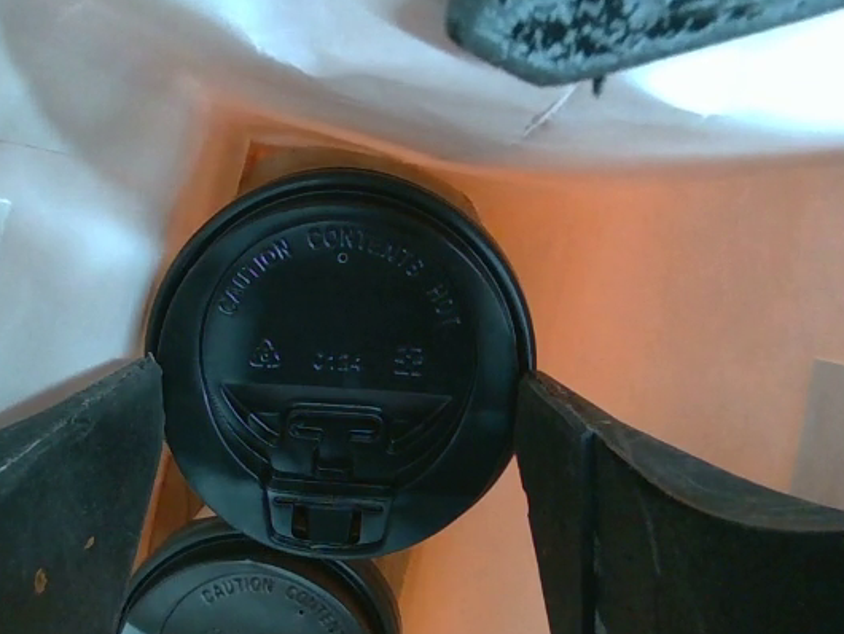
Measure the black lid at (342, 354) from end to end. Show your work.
True size ≈ 8.2 cm
Edges: (305, 174), (384, 552)
Size in the image = √((384 - 305)² + (552 - 174)²) = 386 px
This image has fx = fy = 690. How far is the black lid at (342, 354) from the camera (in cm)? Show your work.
Distance from the camera = focal length · true size / size in the image = 690 · 8.2 / 386 = 14.7 cm
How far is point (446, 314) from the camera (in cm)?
13.6
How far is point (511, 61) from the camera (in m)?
0.058
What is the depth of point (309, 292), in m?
0.137
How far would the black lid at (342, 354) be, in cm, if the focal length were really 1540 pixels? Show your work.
Distance from the camera = focal length · true size / size in the image = 1540 · 8.2 / 386 = 32.7 cm
